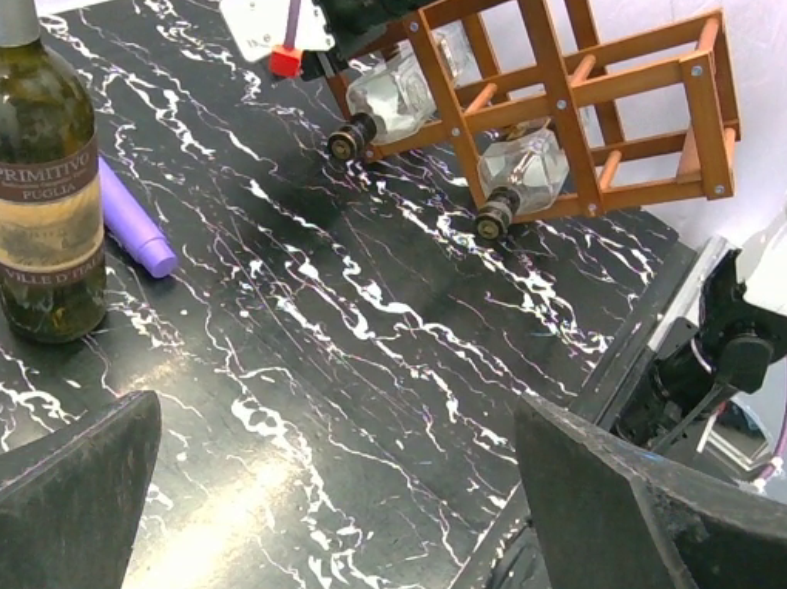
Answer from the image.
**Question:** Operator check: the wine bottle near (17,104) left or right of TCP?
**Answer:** left

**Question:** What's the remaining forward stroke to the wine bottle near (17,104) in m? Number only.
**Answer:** 0.195

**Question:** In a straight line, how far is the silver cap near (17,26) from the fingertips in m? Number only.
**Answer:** 0.257

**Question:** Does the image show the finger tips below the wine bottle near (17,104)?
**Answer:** yes

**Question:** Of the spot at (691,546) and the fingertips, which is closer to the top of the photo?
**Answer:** the fingertips

